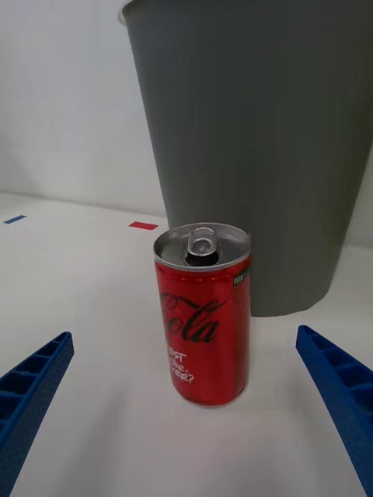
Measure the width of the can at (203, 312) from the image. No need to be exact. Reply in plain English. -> The can at (203, 312) has a width of 5 cm.
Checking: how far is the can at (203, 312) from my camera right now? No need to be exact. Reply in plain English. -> The can at (203, 312) is at a depth of 15 cm.
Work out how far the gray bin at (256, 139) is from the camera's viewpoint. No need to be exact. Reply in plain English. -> From the viewpoint of this photo, the gray bin at (256, 139) is 19 cm away.
